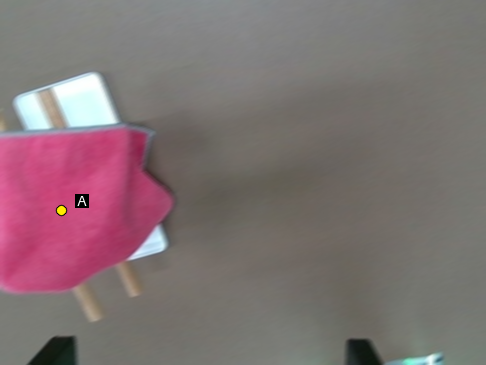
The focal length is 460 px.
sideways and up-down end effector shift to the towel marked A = Left 6.6 inches / up 0.0 inches
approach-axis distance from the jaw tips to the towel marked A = 11.0 inches
